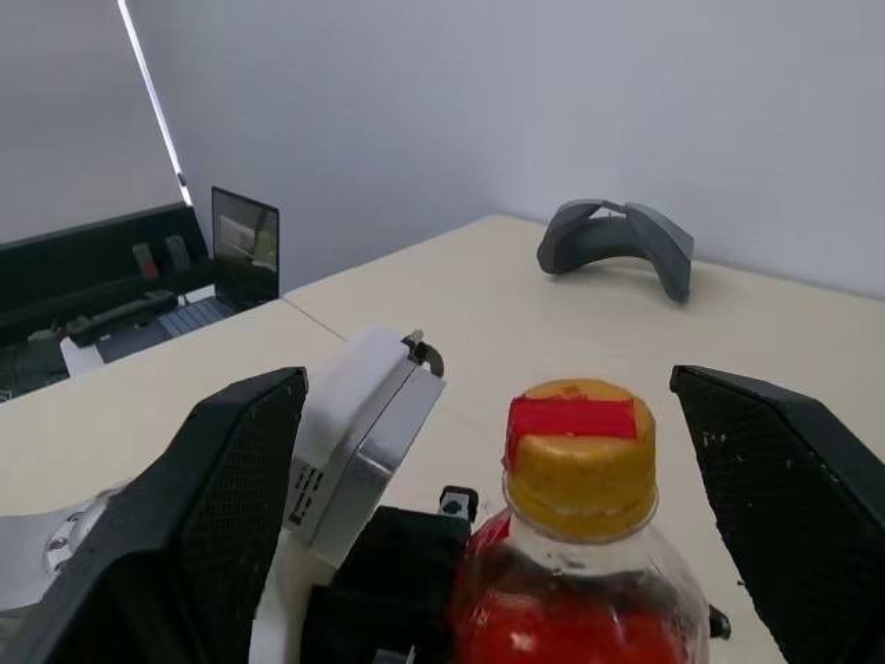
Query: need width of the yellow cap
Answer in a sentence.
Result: The real width of the yellow cap is roughly 2.6 cm.
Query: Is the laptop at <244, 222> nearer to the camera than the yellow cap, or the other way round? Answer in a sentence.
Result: Of the yellow cap and the laptop at <244, 222>, nearest the camera position is the yellow cap.
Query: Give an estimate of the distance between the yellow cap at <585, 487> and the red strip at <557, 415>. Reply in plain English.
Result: Straight-line distance, the yellow cap at <585, 487> to the red strip at <557, 415>: 1.3 cm.
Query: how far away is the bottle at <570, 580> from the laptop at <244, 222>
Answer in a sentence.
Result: In the real scene, the laptop at <244, 222> and the bottle at <570, 580> are separated by 89.9 cm, point to point.
